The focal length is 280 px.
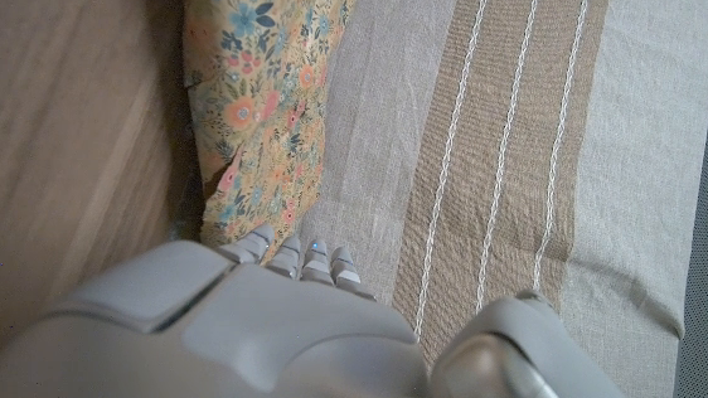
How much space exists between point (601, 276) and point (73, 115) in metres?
0.73

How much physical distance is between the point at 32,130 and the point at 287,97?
0.17m

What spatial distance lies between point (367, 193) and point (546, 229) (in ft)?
1.14

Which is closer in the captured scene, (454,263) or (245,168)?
(245,168)

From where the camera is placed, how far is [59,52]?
0.390ft

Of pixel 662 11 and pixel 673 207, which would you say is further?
pixel 662 11

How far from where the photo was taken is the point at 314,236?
0.49 metres

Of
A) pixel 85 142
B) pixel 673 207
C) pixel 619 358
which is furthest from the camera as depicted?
pixel 673 207

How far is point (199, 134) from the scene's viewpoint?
187 mm

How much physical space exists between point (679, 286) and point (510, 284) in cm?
34.9

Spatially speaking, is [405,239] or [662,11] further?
[662,11]

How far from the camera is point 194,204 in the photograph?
0.809ft

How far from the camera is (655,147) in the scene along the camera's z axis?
1.855ft

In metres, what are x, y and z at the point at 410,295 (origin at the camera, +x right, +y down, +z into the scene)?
(0.101, 0.160, 0.489)

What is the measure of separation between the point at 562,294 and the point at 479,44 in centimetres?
48.4

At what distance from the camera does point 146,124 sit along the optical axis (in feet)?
0.56

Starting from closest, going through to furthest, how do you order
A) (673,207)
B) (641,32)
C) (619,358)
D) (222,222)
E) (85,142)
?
(85,142) < (222,222) < (619,358) < (673,207) < (641,32)

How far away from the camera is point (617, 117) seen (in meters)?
0.57

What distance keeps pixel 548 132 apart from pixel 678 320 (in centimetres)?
41.2

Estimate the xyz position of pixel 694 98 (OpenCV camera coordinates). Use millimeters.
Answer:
(742, -201, 589)

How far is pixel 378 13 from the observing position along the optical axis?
1.890 feet

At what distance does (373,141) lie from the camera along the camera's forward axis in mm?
530

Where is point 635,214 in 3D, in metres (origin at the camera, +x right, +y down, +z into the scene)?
(0.569, 0.030, 0.540)
